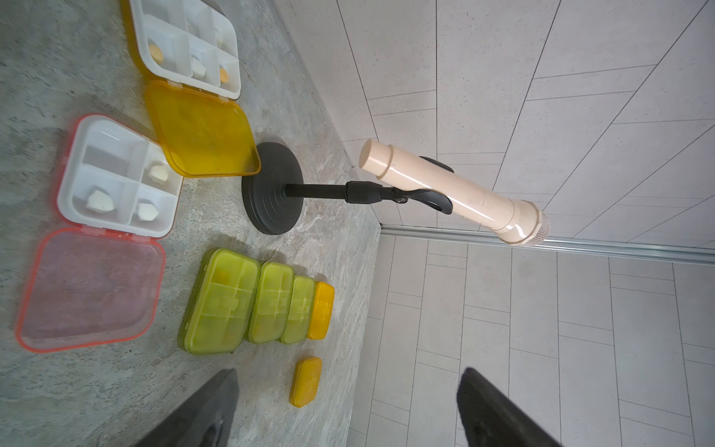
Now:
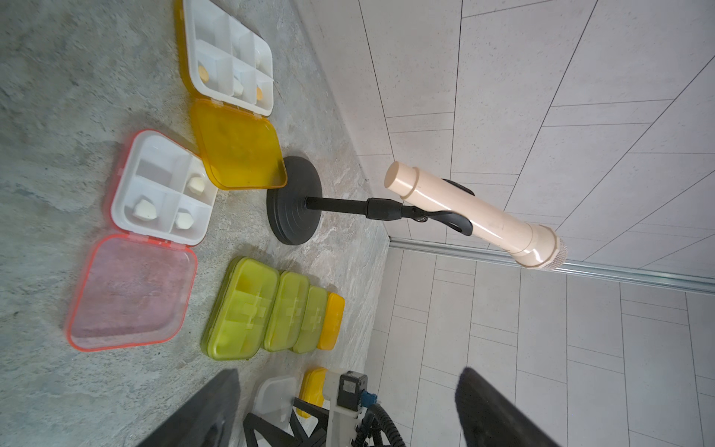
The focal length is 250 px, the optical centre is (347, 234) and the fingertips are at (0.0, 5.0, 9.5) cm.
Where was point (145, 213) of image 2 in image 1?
[100, 204]
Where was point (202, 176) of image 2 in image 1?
[163, 163]
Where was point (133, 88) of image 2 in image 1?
[75, 69]
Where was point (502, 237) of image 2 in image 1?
[483, 214]
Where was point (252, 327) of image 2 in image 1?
[232, 320]
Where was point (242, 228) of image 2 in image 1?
[215, 219]
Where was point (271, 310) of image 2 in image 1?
[253, 301]
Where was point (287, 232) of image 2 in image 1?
[266, 221]
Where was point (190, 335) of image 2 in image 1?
[165, 331]
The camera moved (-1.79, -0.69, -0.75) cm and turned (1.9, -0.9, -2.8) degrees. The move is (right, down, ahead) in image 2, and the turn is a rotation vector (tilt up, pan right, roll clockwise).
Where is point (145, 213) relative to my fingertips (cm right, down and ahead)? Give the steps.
Match in image 1: (100, 204)
Lens distortion: small
With the camera's turn undone = (100, 204) rotated by (-1.9, 0.9, 2.8) degrees = (110, 201)
Parallax in x = 110 - 145 = -35 px
Pixels from centre = 110 - 347 = -237 px
Depth = (focal length · move right - pixels from centre · move ahead) / parallax = (250 · (-1.79) - (-237) · (-0.75)) / (-35) = (-447.5 - 177.75) / (-35) = -625.25 / (-35) = 17.9 cm
Right of the camera = (x - centre x) · depth / focal length = (145 - 347) · 17.9 / 250 = -14.5 cm
Down from the camera = (y - centre y) · depth / focal length = (213 - 234) · 17.9 / 250 = -1.5 cm
From the fingertips = (right, down, depth) - fingertips = (-14.5, -1.5, 17.9) - (0.0, 5.0, 9.5) = (-14.5, -6.5, 8.4) cm
If I closed now, would that point be between the fingertips? no
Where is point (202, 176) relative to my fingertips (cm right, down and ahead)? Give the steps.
Match in image 1: (163, 163)
Lens distortion: small
With the camera's turn undone = (163, 163) rotated by (-1.9, 0.9, 2.8) degrees = (174, 164)
Parallax in x = 174 - 202 = -28 px
Pixels from centre = 174 - 347 = -173 px
Depth = (focal length · move right - pixels from centre · move ahead) / parallax = (250 · (-1.79) - (-173) · (-0.75)) / (-28) = (-447.5 - 129.75) / (-28) = -577.25 / (-28) = 20.6 cm
Right of the camera ≈ -12.0 cm
Down from the camera ≈ -4.6 cm
From the fingertips = (right, down, depth) - fingertips = (-12.0, -4.6, 20.6) - (0.0, 5.0, 9.5) = (-12.0, -9.6, 11.1) cm
If I closed now, would that point be between the fingertips? no
